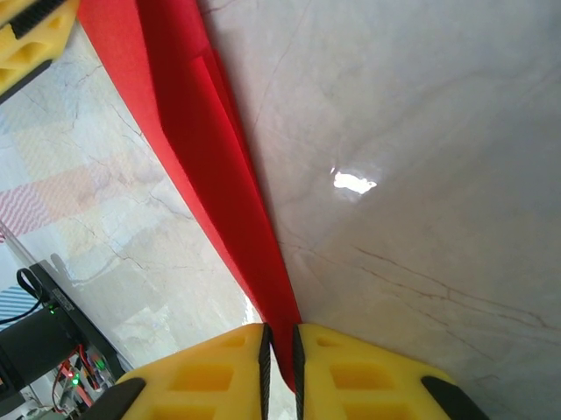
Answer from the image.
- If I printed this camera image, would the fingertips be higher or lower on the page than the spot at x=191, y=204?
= lower
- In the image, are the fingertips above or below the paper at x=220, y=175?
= below
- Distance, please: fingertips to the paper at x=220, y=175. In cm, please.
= 4.8
